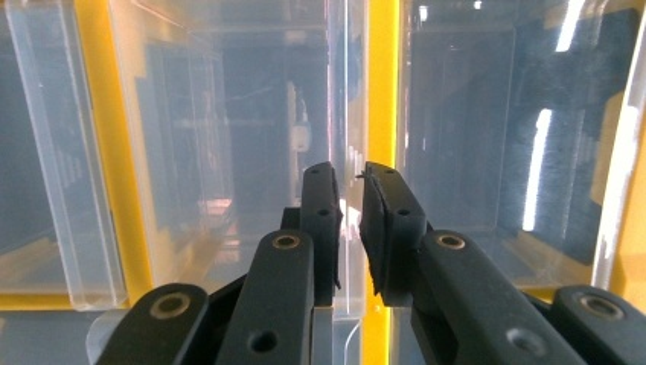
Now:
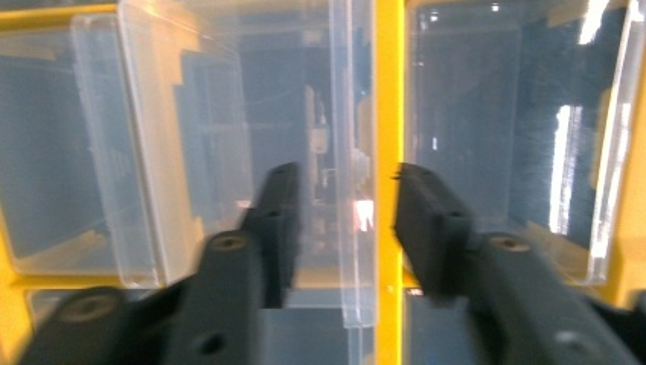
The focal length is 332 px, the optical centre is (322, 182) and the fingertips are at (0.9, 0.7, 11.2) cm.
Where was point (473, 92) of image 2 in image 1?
[462, 93]
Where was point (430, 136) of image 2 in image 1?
[420, 137]
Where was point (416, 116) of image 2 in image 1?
[407, 116]
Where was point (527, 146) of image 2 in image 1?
[522, 153]
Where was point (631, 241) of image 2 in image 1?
[632, 258]
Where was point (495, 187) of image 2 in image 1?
[485, 194]
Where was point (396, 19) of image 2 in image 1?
[391, 11]
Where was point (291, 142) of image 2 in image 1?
[272, 139]
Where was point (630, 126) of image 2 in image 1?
[638, 136]
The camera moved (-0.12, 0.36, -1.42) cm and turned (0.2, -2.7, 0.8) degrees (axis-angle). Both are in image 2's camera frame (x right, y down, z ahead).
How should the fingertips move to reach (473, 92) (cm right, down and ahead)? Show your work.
In image 1: (462, 93)
Lens distortion: small
Without the rotation = (462, 93) rotated by (-0.2, 2.7, -0.8) degrees = (479, 90)
Shift in x = 479 - 473 = 6 px, too small to triangulate
Depth ≈ 19.7 cm
Right of the camera = (x - centre x) × depth / focal length = (473 - 322) × 19.7 / 332 = 9.0 cm
Down from the camera = (y - centre y) × depth / focal length = (92 - 182) × 19.7 / 332 = -5.3 cm
From the fingertips = (right, down, depth) - fingertips = (9.0, -5.3, 19.7) - (0.9, 0.7, 11.2) = (8.1, -6.0, 8.5) cm
Would closing now pinch that exact spot? no
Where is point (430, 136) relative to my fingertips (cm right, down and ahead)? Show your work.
In image 1: (420, 137)
Lens distortion: small
Without the rotation = (420, 137) rotated by (-0.2, 2.7, -0.8) degrees = (437, 136)
Shift in x = 437 - 430 = 7 px, too small to triangulate
Depth ≈ 20.4 cm
Right of the camera = (x - centre x) × depth / focal length = (430 - 322) × 20.4 / 332 = 6.6 cm
Down from the camera = (y - centre y) × depth / focal length = (136 - 182) × 20.4 / 332 = -2.8 cm
From the fingertips = (right, down, depth) - fingertips = (6.6, -2.8, 20.4) - (0.9, 0.7, 11.2) = (5.7, -3.5, 9.2) cm
Would closing now pinch that exact spot? no
